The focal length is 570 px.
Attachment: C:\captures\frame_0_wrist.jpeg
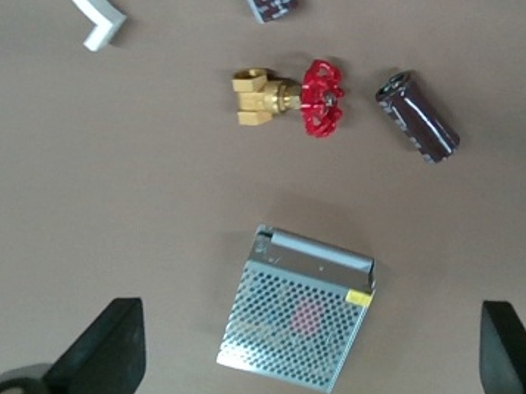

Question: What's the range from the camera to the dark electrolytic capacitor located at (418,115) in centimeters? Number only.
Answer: 38.1

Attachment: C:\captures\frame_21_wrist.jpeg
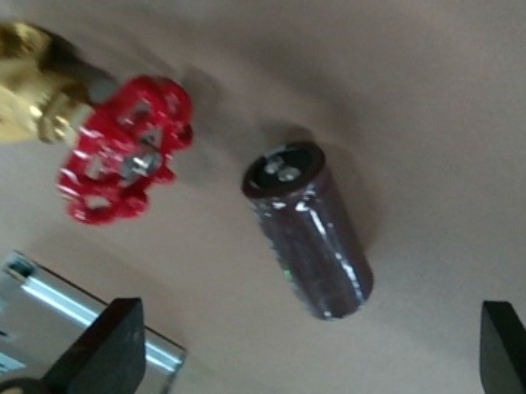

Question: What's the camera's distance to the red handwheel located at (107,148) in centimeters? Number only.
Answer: 16.0

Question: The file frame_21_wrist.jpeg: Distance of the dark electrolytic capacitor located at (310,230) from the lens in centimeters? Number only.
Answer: 18.5

